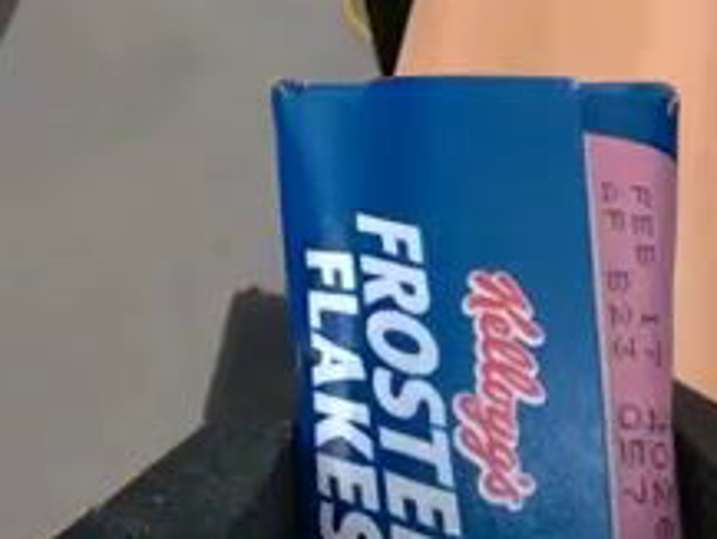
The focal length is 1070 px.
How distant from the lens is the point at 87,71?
175.6cm

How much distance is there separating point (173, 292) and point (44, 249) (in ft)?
0.77

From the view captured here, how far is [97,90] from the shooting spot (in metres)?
1.73

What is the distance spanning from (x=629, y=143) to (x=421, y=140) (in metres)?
0.02

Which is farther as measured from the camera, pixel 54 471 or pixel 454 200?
pixel 54 471

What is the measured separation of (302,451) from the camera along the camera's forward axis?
0.09 m

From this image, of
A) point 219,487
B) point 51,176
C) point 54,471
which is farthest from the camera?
point 51,176

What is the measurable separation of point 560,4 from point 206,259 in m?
1.21

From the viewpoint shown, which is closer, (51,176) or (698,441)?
(698,441)

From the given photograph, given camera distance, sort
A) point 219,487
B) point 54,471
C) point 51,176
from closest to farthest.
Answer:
point 219,487
point 54,471
point 51,176

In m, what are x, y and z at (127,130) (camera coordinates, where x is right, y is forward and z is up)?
(-0.361, 1.671, 0.218)

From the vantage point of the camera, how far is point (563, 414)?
85 mm

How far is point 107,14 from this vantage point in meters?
1.82

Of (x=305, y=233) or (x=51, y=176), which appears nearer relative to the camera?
(x=305, y=233)

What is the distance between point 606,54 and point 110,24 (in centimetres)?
159.7

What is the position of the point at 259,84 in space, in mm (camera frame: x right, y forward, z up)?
(-154, 1659, 289)

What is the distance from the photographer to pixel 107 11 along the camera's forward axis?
1821 millimetres

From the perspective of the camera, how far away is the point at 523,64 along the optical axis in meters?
0.33

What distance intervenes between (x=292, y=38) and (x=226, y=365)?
95.8 centimetres

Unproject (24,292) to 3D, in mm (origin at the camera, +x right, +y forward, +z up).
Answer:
(-483, 1557, -32)

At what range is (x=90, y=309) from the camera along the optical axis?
59.61 inches

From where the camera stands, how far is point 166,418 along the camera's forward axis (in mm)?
1401
